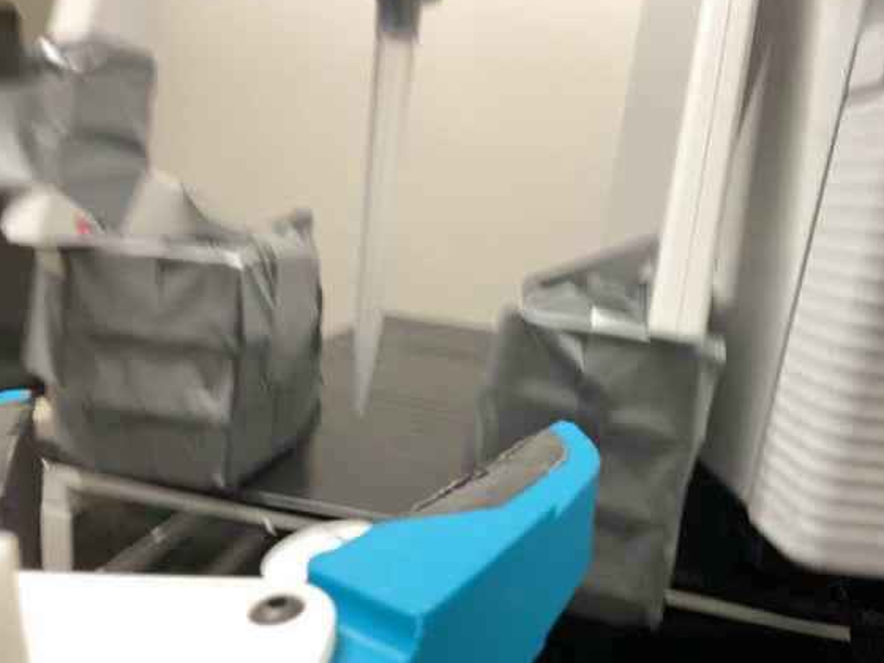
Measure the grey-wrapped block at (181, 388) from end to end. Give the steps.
True size ≈ 11.3 cm
Edges: (162, 243), (195, 487)
Size in the image = √((195 − 162)² + (487 − 243)²) = 246 px
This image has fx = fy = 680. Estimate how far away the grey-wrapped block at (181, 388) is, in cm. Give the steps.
Depth = focal length × true size / size in the image = 680 × 11.3 / 246 = 31.2 cm
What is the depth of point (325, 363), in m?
0.572
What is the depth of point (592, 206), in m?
0.967
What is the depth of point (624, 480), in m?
0.266
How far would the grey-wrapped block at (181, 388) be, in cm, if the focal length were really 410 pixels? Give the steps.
Depth = focal length × true size / size in the image = 410 × 11.3 / 246 = 18.8 cm
